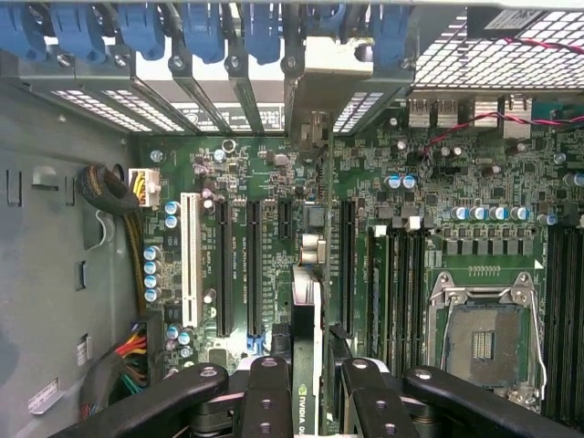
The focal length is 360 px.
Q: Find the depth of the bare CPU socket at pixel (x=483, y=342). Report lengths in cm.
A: 24.5 centimetres
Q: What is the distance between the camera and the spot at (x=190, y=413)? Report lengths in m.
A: 0.090 metres
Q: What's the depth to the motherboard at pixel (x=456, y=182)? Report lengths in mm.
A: 240 millimetres
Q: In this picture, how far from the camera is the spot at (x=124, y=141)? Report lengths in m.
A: 0.226 metres
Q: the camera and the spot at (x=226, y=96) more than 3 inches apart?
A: yes
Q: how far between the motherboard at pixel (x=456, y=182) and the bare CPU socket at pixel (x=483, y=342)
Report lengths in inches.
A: 4.4 inches
